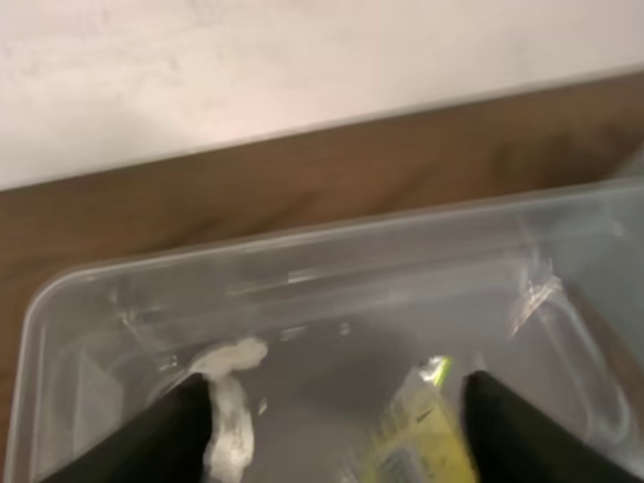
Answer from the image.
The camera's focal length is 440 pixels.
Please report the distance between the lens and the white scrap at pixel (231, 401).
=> 0.245 m.
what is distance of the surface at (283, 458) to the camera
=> 0.234 m.
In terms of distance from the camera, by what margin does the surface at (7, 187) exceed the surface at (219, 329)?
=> 0.040 m.
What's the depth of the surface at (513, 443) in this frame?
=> 0.068 m.
